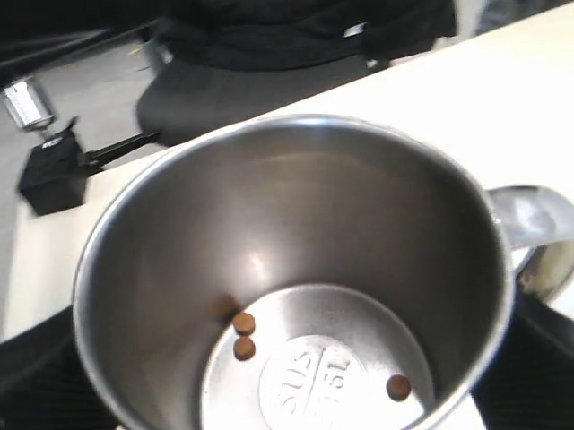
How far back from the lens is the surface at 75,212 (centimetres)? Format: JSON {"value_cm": 39.2}
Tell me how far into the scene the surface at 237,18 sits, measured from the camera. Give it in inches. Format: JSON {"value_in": 41.4}
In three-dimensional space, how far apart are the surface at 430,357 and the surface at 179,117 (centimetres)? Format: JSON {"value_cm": 88.5}
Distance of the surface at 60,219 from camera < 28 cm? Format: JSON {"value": false}
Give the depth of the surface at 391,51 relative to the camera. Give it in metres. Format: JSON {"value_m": 0.901}
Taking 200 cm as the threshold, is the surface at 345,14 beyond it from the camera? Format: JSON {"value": false}
